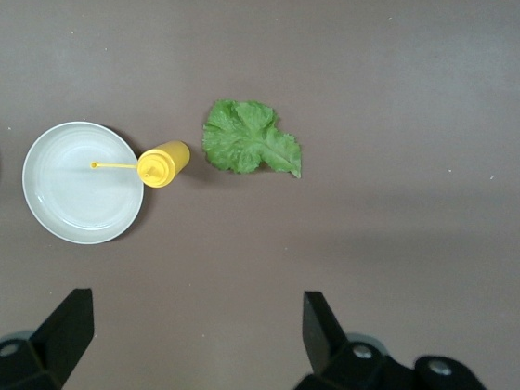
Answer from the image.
in-plane offset from the gripper's centerline to the green lettuce leaf = right 42 millimetres, then up 63 millimetres
the green lettuce leaf depth along approach from the gripper tips = 398 millimetres
